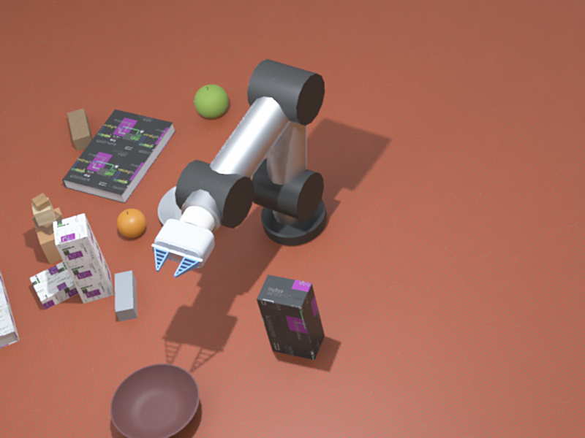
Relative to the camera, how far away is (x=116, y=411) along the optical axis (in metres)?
2.360

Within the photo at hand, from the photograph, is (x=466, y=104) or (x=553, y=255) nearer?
(x=553, y=255)

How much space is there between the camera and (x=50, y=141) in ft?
9.684

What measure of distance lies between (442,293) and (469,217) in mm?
209

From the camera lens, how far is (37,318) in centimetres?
258.7

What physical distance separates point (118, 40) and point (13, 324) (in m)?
0.929

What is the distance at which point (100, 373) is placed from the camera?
2.464m

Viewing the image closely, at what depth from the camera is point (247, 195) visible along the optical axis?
2.402 m

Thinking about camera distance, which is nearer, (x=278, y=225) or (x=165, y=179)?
(x=278, y=225)

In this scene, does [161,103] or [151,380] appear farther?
[161,103]

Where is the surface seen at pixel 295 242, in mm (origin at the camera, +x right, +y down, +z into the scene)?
(5, 51, 2591)

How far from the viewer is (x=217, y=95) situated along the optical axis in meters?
2.860

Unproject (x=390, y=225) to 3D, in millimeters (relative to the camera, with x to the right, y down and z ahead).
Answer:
(211, 15, 2596)

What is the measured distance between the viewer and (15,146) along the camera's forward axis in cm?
296.0

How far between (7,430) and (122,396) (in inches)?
9.58

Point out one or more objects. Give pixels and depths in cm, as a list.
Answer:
- block [126,296]: 254.2 cm

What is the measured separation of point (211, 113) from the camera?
286.9cm

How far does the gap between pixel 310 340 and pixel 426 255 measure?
13.44 inches
